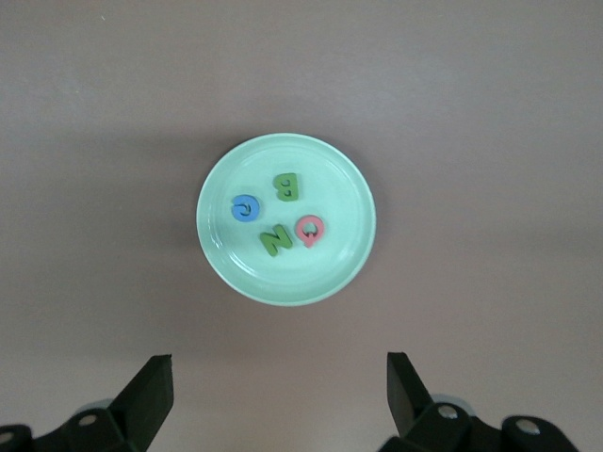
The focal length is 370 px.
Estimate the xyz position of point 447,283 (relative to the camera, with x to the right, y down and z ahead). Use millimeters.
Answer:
(177, 70, 449)

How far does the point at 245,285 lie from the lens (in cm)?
43.4

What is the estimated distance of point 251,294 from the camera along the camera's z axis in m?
0.43

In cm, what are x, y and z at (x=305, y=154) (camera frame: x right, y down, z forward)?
(0.2, -8.0, 40.3)

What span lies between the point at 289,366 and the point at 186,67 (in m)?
0.39

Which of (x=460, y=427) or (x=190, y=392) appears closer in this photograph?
(x=460, y=427)

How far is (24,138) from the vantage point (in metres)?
0.41

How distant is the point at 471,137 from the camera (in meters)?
0.40

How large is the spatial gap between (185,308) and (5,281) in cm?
22.9

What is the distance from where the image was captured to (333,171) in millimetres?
407

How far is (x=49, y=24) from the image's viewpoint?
0.37 meters

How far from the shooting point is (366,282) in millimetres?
450

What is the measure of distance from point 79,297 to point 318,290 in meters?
0.30

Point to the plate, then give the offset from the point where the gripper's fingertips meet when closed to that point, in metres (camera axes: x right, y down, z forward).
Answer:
[283, 279], offset (-0.014, 0.003, 0.279)

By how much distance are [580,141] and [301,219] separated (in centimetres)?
32.1

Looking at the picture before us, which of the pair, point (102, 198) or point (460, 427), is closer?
point (460, 427)

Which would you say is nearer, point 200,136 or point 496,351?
point 200,136

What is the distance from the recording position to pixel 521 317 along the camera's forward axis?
0.46 m
